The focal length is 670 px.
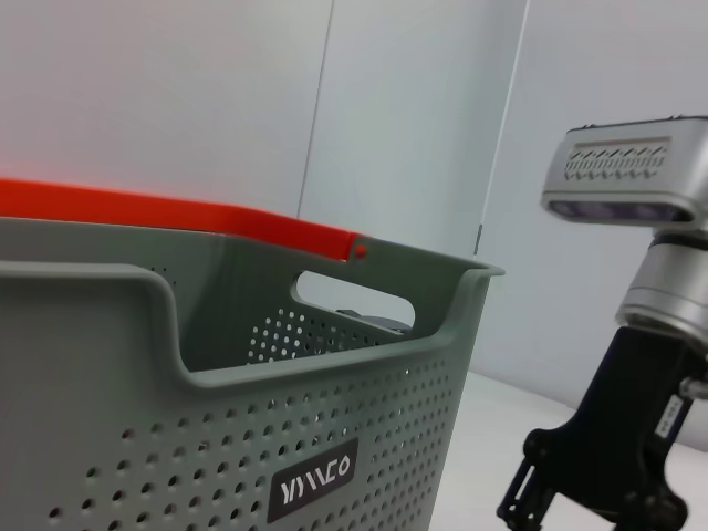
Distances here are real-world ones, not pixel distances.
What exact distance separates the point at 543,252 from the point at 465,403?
24.0 cm

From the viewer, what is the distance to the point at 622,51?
2.757 ft

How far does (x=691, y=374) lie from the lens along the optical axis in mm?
277

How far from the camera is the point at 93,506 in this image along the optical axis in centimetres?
20.8

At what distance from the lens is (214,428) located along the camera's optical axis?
23.6 centimetres

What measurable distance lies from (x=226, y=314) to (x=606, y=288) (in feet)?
1.739

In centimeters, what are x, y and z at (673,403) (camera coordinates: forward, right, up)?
(27.6, 13.2, -5.4)

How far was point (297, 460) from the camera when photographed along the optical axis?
0.906 ft

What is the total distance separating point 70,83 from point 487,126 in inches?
22.85

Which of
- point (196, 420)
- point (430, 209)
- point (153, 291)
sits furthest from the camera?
point (430, 209)

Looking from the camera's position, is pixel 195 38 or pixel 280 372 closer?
pixel 280 372

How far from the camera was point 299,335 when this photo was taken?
1.723ft

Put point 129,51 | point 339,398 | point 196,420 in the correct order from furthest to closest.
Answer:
1. point 129,51
2. point 339,398
3. point 196,420

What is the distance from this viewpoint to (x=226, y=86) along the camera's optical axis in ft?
1.749

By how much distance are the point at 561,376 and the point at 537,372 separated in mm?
32

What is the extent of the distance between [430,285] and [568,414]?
1.542ft

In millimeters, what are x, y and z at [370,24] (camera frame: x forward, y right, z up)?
(650, 22, 236)

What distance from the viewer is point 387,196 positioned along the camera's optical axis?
74.4 centimetres

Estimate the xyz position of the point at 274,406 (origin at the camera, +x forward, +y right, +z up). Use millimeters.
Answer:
(258, -27, -52)

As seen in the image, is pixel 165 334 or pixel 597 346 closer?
pixel 165 334

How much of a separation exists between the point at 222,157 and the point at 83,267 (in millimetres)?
377

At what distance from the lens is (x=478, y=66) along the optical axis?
830mm
